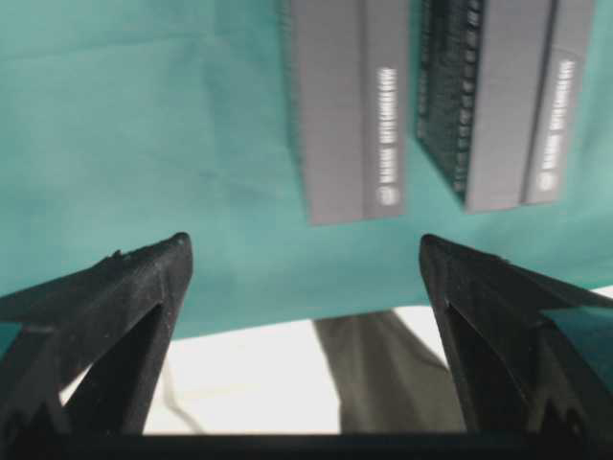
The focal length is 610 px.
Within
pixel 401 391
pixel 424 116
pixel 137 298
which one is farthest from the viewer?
pixel 401 391

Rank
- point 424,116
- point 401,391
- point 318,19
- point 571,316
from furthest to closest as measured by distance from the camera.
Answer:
point 401,391, point 424,116, point 318,19, point 571,316

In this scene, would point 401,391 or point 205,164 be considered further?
point 401,391

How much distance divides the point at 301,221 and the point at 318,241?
22 millimetres

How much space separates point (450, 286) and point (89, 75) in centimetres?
27.3

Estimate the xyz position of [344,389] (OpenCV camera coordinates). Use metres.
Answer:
(0.039, 0.136, 0.505)

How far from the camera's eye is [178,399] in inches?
19.71

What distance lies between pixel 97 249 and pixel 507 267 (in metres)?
0.335

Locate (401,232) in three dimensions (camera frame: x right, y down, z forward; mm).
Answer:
(76, 5, 445)

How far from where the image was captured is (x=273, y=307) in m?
0.466

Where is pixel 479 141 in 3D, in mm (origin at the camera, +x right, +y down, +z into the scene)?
(93, -43, 311)

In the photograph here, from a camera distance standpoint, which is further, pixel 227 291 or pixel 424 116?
pixel 227 291

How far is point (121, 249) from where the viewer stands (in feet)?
1.366

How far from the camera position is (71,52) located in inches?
13.33

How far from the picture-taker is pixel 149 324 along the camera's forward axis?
144 mm

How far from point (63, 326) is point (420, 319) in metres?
0.416

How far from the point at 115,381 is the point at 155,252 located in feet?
0.103

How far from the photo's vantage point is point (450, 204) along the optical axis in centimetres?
43.8

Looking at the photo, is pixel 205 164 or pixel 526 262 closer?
pixel 205 164

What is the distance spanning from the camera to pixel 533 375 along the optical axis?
4.05 inches

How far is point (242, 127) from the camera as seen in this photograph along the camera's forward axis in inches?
14.99

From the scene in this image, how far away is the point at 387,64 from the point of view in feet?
0.917

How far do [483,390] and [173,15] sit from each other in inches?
10.92
